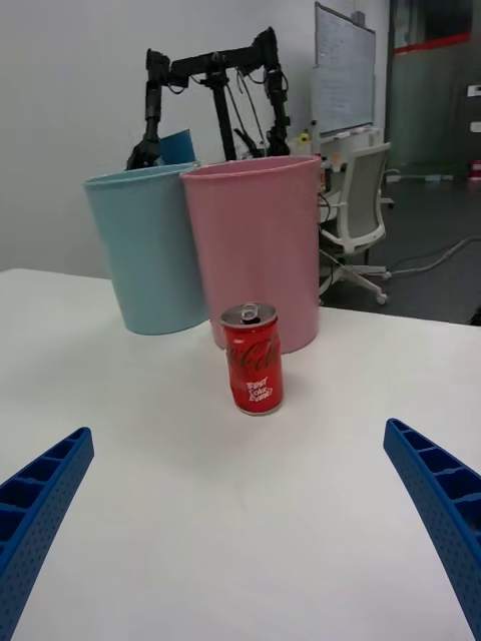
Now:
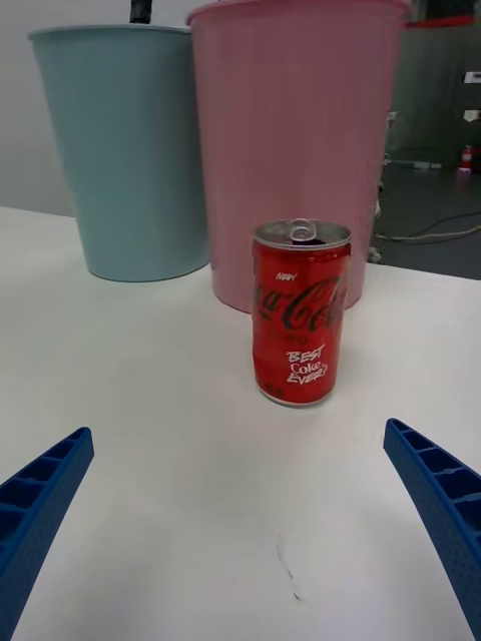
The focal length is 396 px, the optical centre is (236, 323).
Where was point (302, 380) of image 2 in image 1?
[256, 398]
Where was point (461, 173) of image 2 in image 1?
[472, 183]
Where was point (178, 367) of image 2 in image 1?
[187, 394]
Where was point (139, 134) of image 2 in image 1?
[155, 238]
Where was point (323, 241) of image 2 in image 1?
[260, 319]
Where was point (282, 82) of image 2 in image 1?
[237, 218]
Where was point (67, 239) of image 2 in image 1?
[106, 300]
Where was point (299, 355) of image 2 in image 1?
[252, 384]
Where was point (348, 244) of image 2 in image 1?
[275, 319]
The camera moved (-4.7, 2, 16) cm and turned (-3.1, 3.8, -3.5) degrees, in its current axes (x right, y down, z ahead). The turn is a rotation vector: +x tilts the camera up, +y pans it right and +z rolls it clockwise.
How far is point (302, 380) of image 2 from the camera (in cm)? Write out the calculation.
Match in image 1: (256, 398)
Lens distortion: small
Without the rotation = (256, 398) rotated by (3.1, -3.8, 3.5) degrees = (226, 376)
Disparity in x = 226 − 302 = -76 px
Pixels from centre = 226 − 236 = -10 px
Depth = (focal length × move right − pixels from centre × move ahead) ÷ disparity = (396 × (-4.7) − (-10) × 16) ÷ (-76) = (-1861.2 − (-160)) ÷ (-76) = -1701.2 ÷ (-76) = 22.4 cm
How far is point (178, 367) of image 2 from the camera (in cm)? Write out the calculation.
Match in image 1: (187, 394)
Lens distortion: small
Without the rotation = (187, 394) rotated by (3.1, -3.8, 3.5) degrees = (157, 369)
Disparity in x = 157 − 178 = -21 px
Pixels from centre = 157 − 236 = -79 px
Depth = (focal length × move right − pixels from centre × move ahead) ÷ disparity = (396 × (-4.7) − (-79) × 16) ÷ (-21) = (-1861.2 − (-1264)) ÷ (-21) = -597.2 ÷ (-21) = 28.4 cm
